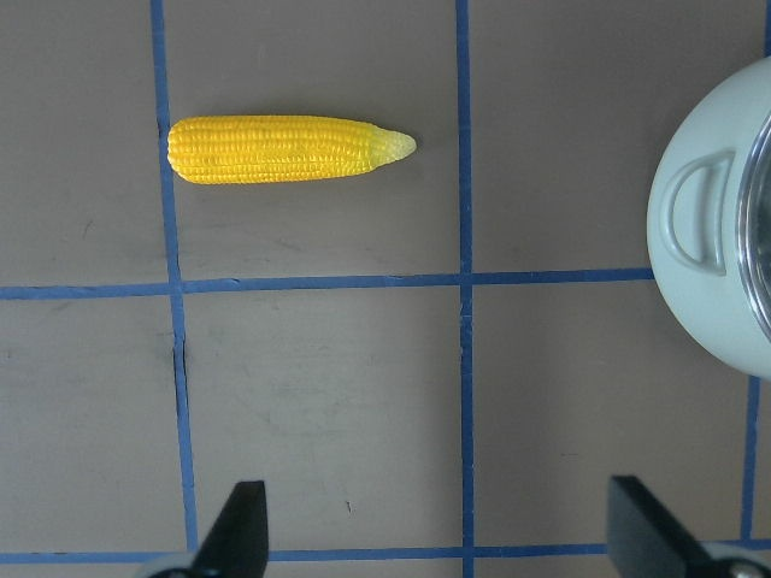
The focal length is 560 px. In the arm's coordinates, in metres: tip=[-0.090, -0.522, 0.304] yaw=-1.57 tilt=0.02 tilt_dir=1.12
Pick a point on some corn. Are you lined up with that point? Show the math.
Corn: at (212, 149)
Going straight down, the gripper lands at: (411, 324)
Gap right in the picture ~ -0.146 m
Gap up in the picture ~ 0.137 m
Picture right, in the arm's axes = (cos(yaw), sin(yaw)) = (cos(-1.57), sin(-1.57)) = (0.001, -1.000)
Picture up, in the arm's axes = (-sin(yaw), cos(yaw)) = (1.000, 0.001)
Move = gap right * picture right + gap up * picture up = -0.146 * (0.001, -1.000) + 0.137 * (1.000, 0.001) = (0.137, 0.146) m
Target = tip + move = (-0.090, -0.522) + (0.137, 0.146) = (0.047, -0.376) m
Distance to move = sqrt(0.137**2 + 0.146**2) = 0.200 m
Lined up (within 0.02 m)? 0.200 >= 0.02, so no
